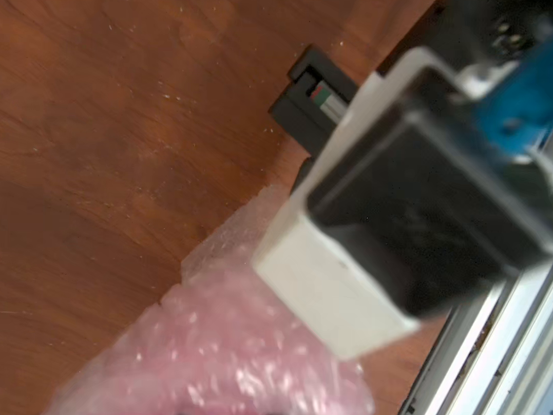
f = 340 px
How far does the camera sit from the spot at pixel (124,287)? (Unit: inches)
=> 9.2 in.
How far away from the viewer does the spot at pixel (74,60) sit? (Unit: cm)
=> 21.9 cm.
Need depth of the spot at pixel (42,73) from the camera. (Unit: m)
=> 0.214 m.
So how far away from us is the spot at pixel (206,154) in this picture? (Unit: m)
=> 0.242 m.
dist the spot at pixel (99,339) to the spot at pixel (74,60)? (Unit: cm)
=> 18.2 cm.
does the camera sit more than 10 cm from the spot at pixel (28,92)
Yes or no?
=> Yes.
